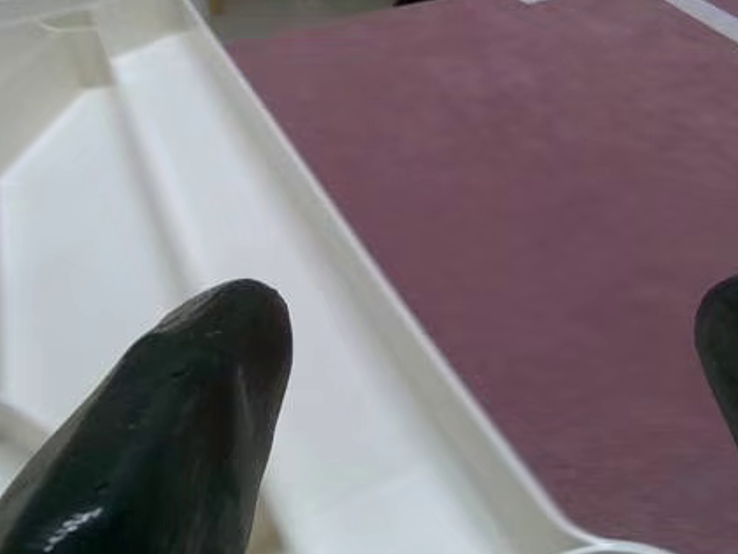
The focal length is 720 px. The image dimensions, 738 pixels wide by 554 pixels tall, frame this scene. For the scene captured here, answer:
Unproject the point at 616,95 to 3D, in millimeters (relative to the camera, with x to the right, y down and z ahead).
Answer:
(159, -117, 443)

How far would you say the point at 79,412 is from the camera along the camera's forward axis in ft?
0.230

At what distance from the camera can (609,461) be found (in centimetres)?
22.0

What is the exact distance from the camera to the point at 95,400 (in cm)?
7.0

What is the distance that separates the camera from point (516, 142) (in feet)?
1.344

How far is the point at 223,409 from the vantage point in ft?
0.244

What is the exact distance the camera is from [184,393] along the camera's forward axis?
70mm

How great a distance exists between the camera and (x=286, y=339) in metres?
0.099

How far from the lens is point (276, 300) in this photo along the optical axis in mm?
98

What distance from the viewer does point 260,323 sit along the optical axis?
8.9cm
